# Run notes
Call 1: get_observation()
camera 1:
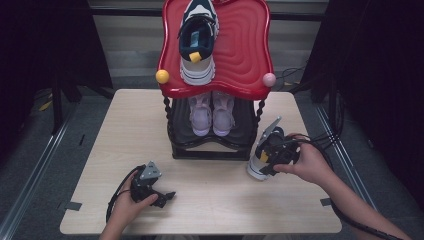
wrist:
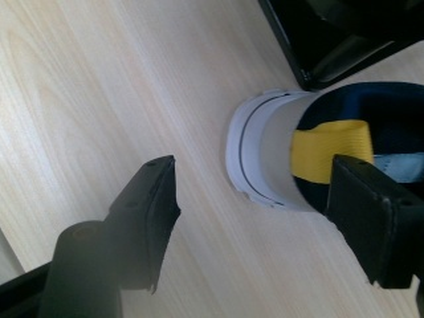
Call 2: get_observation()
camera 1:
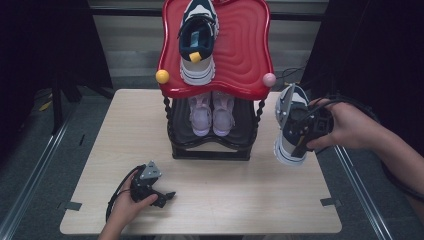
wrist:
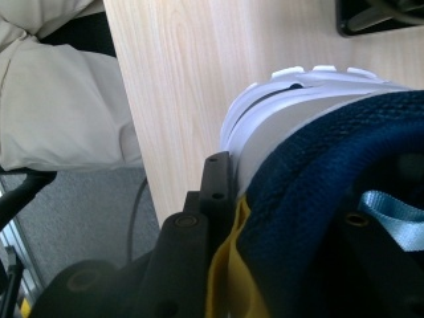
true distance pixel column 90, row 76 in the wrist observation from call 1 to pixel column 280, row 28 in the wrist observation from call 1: 136 millimeters
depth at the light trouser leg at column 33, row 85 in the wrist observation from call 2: 410 millimeters
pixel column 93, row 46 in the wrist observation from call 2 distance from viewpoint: 502 millimeters
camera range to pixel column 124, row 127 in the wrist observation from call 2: 405 millimeters
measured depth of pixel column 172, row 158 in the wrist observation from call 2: 341 millimeters
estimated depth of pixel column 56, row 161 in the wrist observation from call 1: 206 millimeters
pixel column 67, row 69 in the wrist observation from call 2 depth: 421 millimeters
